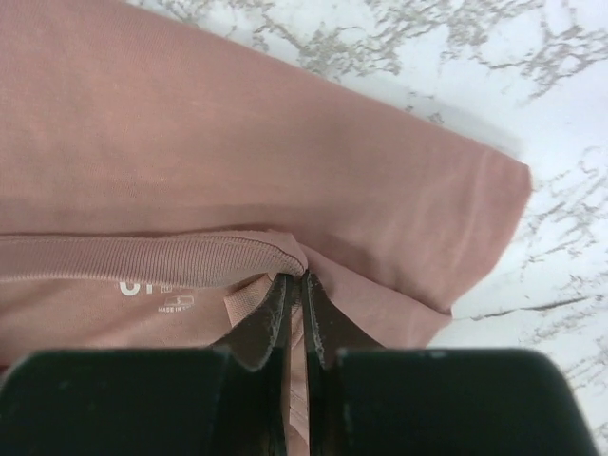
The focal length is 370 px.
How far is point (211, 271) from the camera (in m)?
0.15
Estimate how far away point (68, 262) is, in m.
0.14
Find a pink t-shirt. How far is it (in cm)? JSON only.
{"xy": [237, 142], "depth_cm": 15.2}
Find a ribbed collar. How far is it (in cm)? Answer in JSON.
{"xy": [142, 258], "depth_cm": 14.7}
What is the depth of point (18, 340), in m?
0.16
